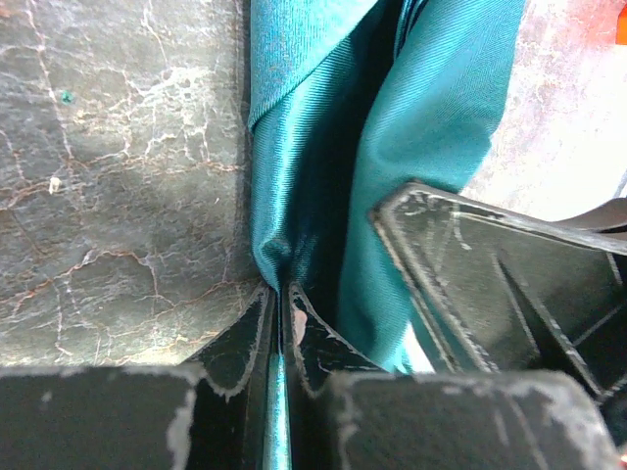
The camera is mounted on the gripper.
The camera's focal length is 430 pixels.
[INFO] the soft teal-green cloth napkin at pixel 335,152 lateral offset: 19 mm to the right
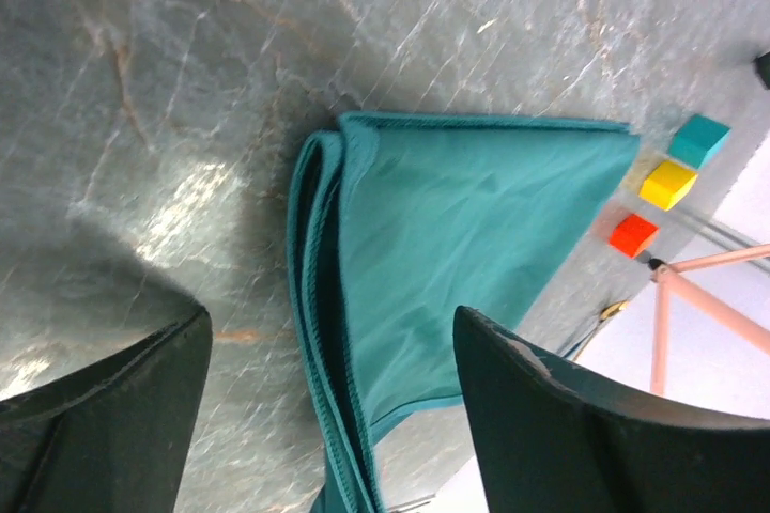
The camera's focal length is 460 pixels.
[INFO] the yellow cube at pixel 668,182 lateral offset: 268 mm to the right
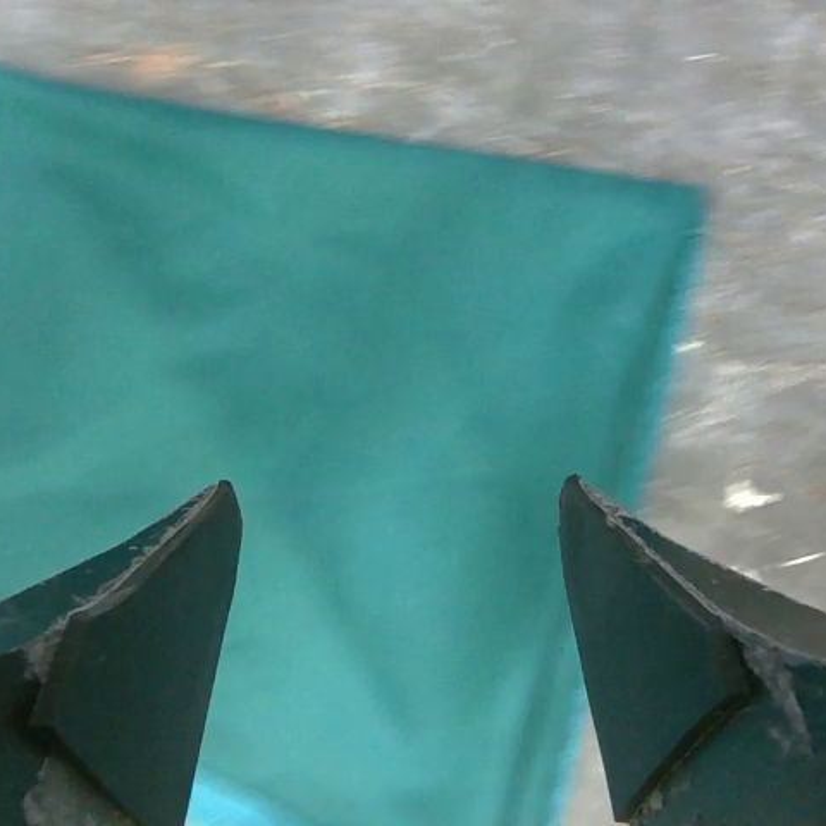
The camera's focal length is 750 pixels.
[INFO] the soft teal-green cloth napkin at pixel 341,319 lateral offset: 19 mm to the left
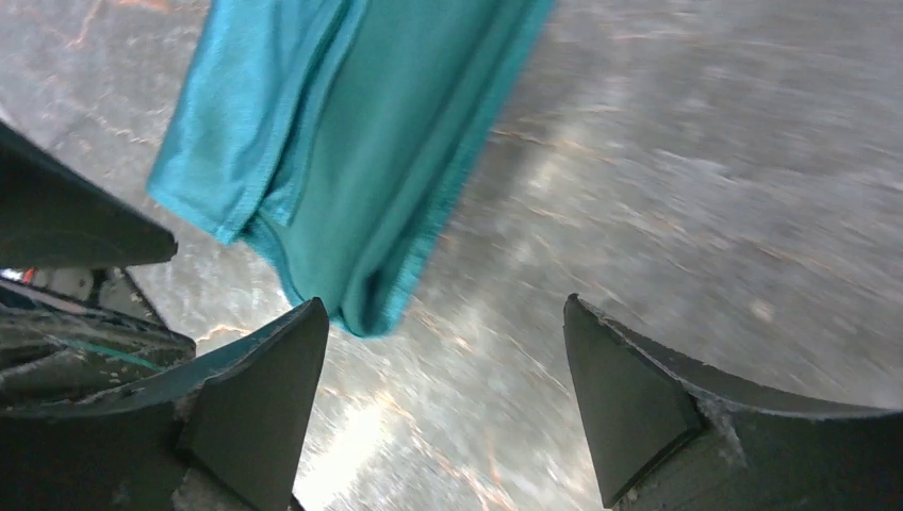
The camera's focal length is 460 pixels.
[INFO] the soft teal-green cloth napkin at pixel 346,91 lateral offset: 46 mm to the left
